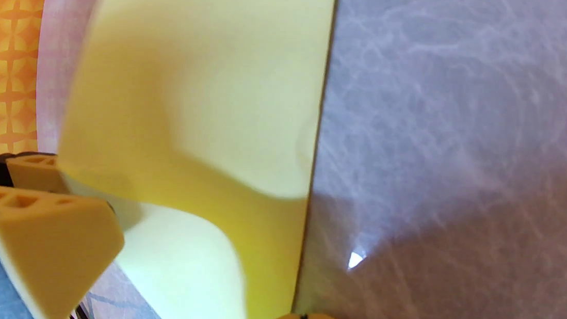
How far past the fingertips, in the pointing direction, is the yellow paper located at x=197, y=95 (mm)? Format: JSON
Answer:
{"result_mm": 41}
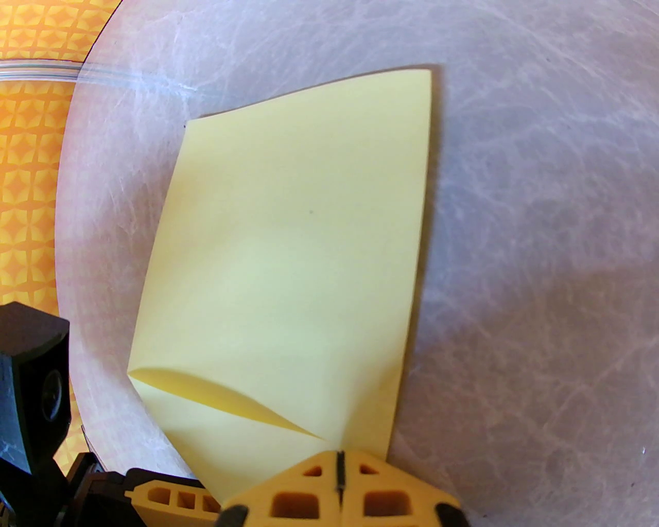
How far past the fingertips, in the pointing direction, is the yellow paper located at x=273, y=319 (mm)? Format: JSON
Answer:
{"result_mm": 23}
